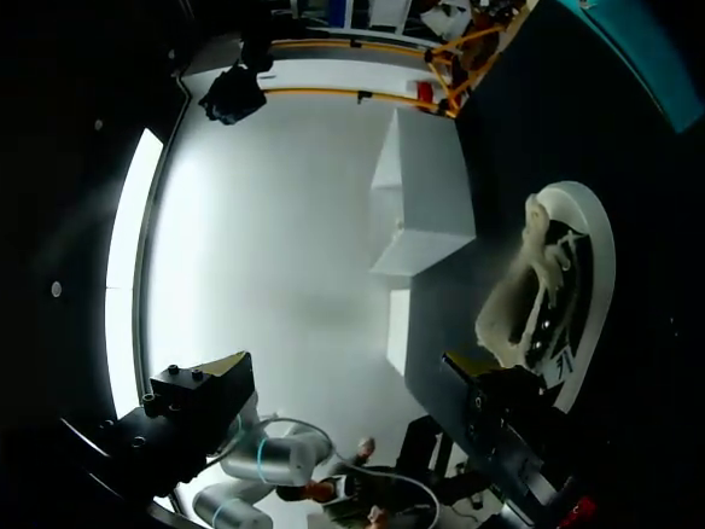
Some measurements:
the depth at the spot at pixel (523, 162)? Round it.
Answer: ~28 cm
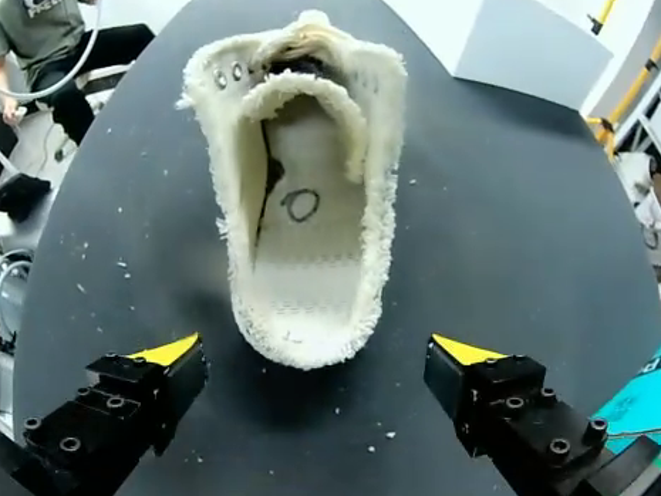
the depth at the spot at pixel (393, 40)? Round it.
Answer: ~33 cm
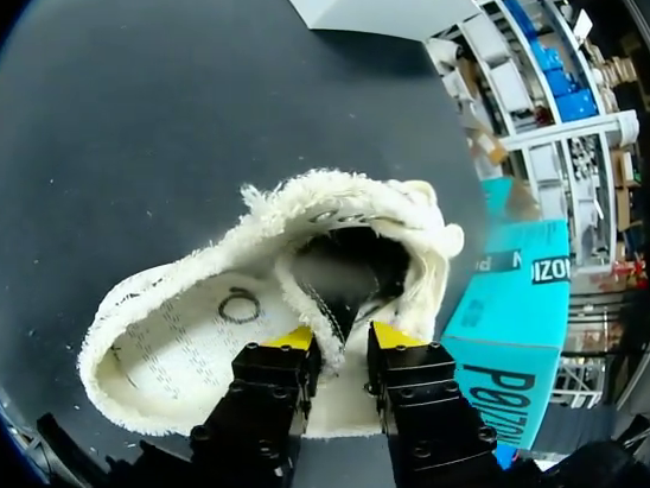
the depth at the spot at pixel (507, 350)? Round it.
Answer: ~20 cm
